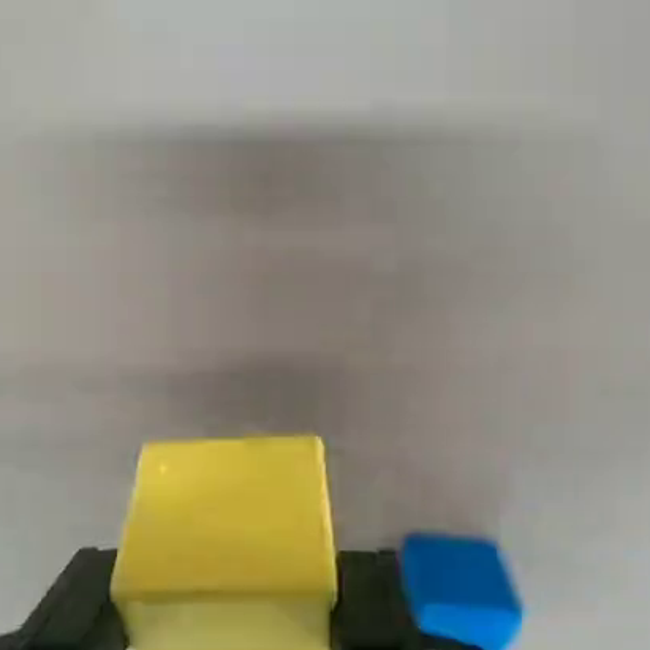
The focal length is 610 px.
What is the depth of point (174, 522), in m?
0.134
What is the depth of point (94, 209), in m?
0.242
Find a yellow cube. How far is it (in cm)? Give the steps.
Position in the image: (230, 540)
Endpoints: (114, 567), (336, 567)
Apparent size = 336 - 114 = 222 px
Real size ≈ 4.5 cm
Distance = focal length * real size / apparent size = 610 * 4.5 / 222 = 12.4 cm
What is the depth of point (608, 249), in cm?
24.9
